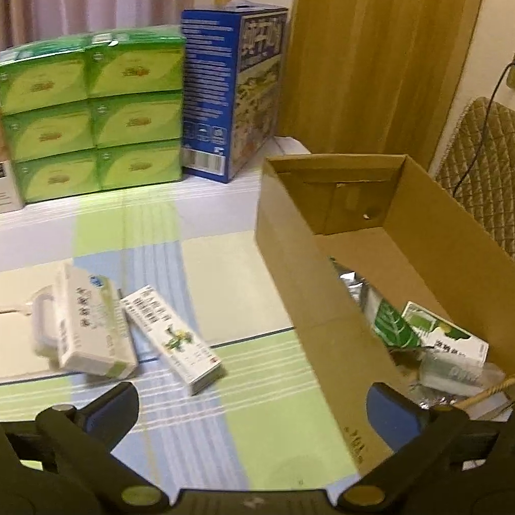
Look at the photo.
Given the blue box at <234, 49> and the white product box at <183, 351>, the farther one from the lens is the blue box.
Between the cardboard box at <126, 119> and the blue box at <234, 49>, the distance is 7 inches.
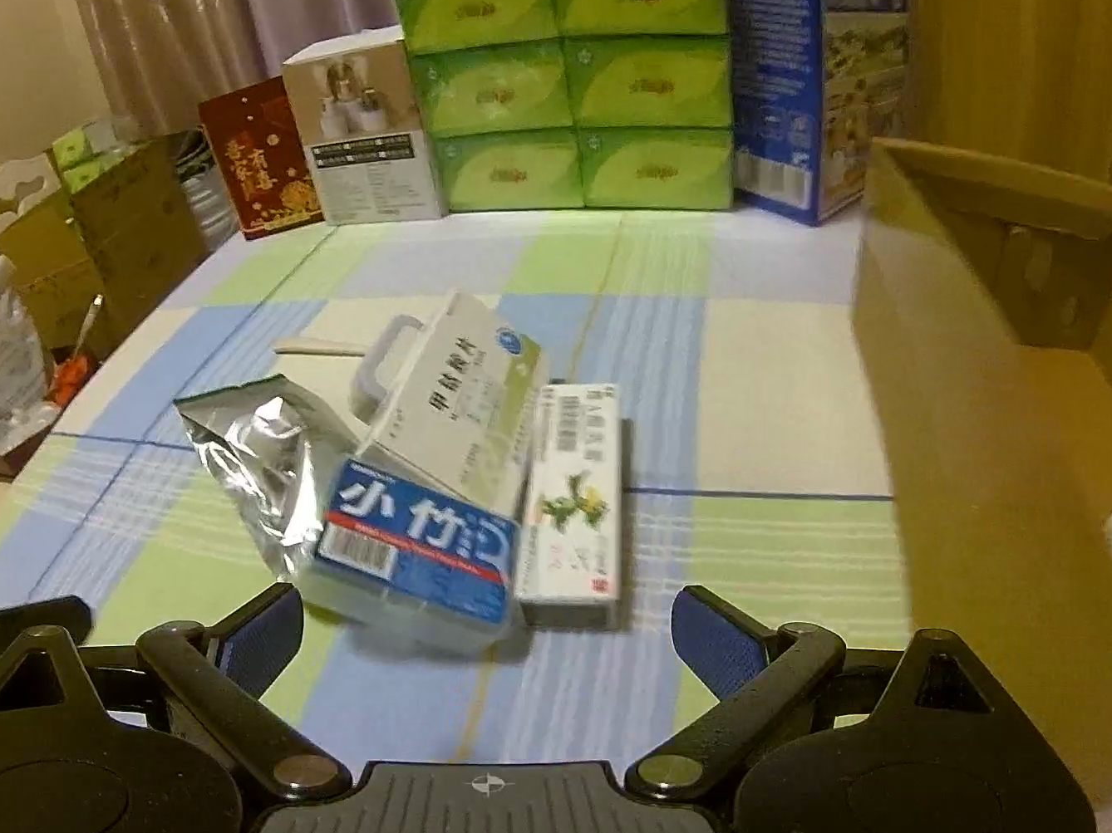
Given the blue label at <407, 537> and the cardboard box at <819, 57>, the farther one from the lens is the cardboard box.
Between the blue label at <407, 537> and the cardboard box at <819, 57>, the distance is 17 inches.
